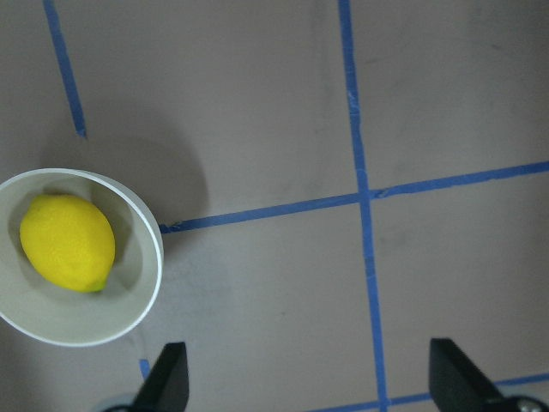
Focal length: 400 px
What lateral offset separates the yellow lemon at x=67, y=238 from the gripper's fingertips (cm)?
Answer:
About 18.2 cm left, I think.
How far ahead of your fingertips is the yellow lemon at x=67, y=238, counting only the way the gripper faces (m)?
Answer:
Close to 0.166 m.
